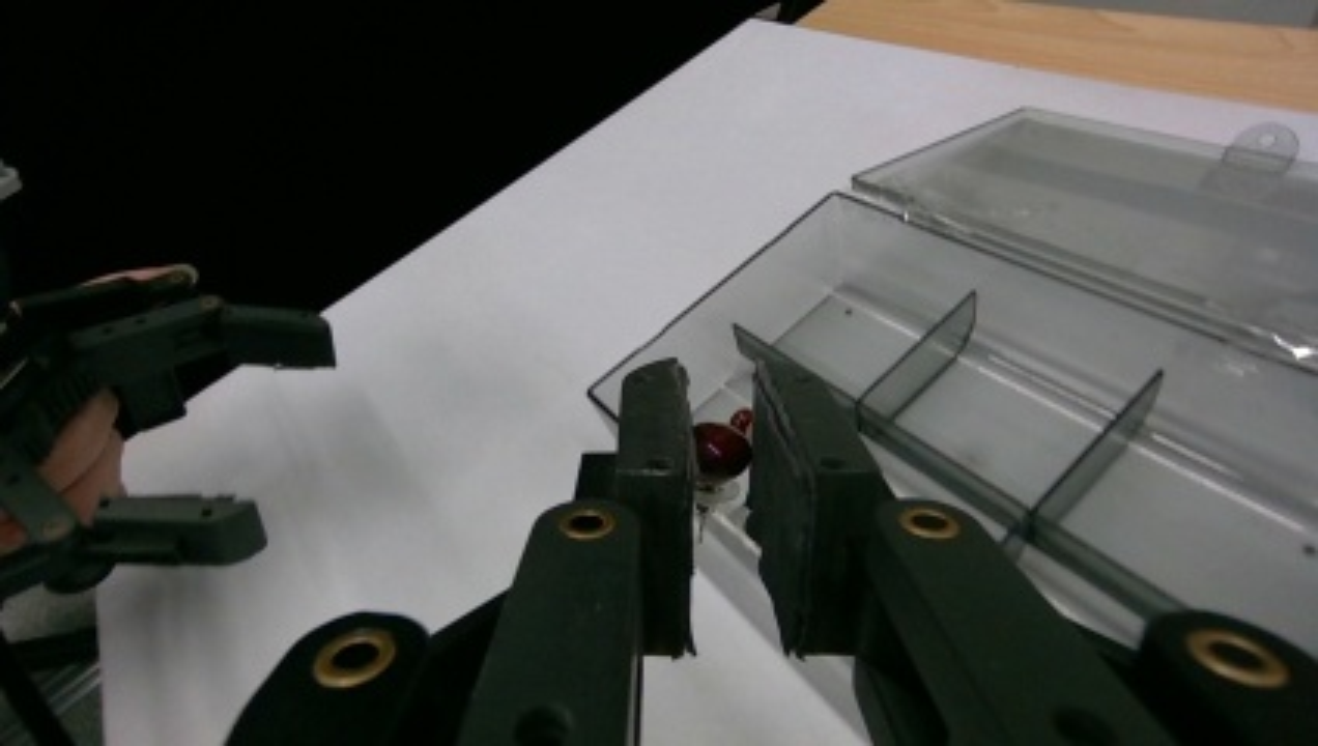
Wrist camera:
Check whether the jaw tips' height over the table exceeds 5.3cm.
yes
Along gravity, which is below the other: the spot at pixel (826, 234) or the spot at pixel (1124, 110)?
spot at pixel (1124, 110)
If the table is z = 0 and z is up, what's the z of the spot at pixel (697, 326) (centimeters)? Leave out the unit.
3.6
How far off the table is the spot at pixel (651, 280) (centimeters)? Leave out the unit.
0.0
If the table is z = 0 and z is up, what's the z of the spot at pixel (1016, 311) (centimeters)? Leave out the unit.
2.4
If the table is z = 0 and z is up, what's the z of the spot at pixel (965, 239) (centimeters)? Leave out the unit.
4.3
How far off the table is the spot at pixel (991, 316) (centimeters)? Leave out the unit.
1.7
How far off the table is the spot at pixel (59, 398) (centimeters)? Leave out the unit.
9.9
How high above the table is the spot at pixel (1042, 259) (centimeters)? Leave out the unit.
4.4
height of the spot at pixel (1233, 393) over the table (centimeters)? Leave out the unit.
2.8
